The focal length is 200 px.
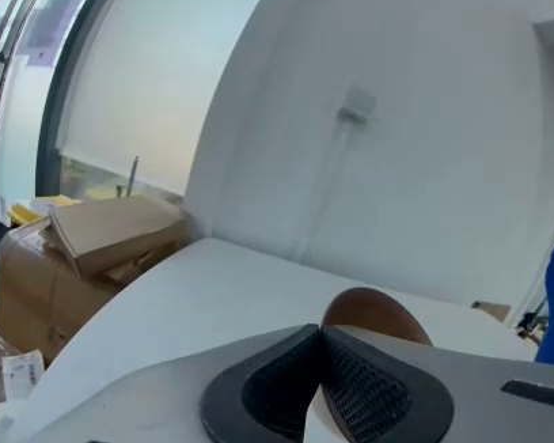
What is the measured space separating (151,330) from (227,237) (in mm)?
382

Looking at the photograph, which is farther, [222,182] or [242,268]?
[222,182]

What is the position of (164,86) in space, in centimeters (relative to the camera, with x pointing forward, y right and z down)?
(77.5, -50.8, -58.3)

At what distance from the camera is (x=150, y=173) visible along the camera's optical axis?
886 millimetres

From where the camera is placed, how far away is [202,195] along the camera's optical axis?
569 millimetres

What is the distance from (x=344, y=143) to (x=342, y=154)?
0.032 m

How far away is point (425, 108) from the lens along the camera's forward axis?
0.512 meters

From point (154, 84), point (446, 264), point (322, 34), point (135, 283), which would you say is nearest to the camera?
point (135, 283)

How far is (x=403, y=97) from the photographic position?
19.92 inches

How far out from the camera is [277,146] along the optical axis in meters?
0.555

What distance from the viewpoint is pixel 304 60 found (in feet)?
1.585

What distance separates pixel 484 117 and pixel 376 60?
513mm

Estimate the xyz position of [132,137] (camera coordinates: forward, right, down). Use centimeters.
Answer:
(84.0, -67.6, -37.9)

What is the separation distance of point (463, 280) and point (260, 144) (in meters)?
1.064

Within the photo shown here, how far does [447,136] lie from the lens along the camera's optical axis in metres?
0.537

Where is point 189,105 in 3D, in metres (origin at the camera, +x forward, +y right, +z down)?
(0.801, -0.386, -0.491)

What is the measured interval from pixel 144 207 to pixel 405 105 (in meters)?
0.811

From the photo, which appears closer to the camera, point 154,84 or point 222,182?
point 222,182

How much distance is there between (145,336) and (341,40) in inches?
31.41

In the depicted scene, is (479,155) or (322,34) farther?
(479,155)

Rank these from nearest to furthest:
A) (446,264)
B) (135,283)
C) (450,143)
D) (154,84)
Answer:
(135,283)
(450,143)
(446,264)
(154,84)

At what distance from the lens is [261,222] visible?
24.19 inches

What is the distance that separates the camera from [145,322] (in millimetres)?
263
